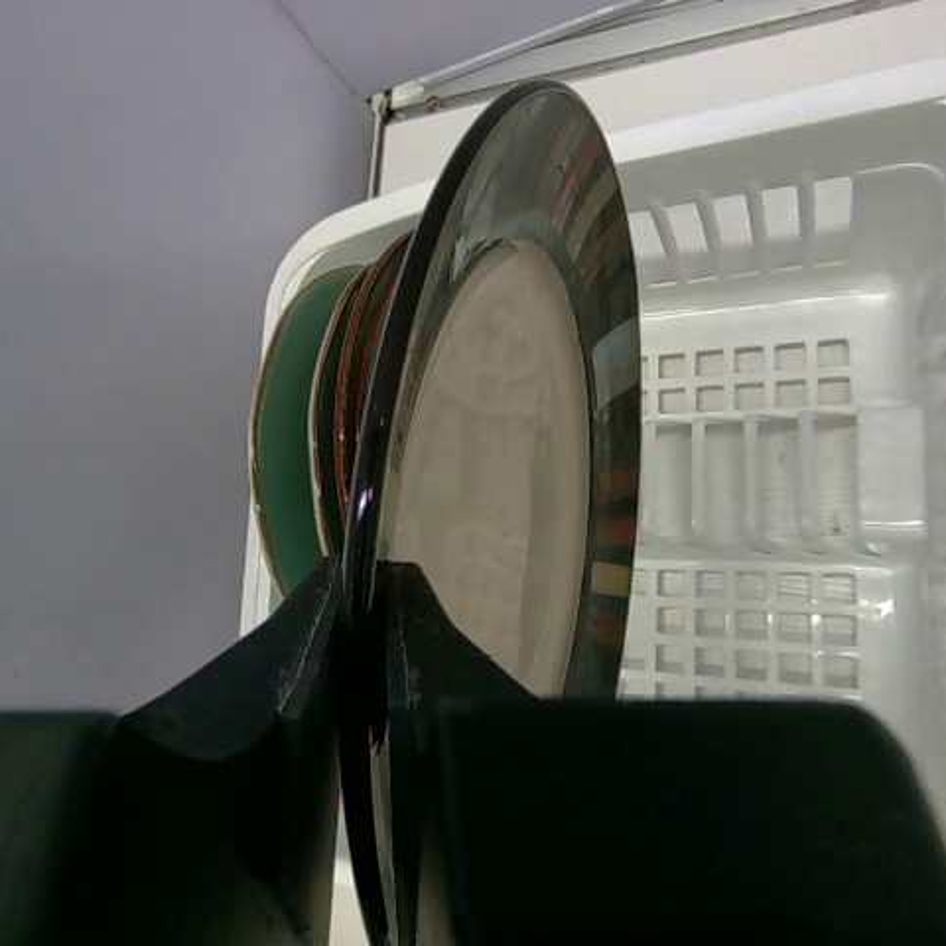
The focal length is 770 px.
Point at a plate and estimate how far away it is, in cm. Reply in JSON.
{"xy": [278, 414], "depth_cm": 30.7}
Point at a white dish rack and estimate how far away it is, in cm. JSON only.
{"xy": [834, 237], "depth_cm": 35.2}
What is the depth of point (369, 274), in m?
0.305
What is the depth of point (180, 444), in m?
0.452
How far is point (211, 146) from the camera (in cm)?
46.9
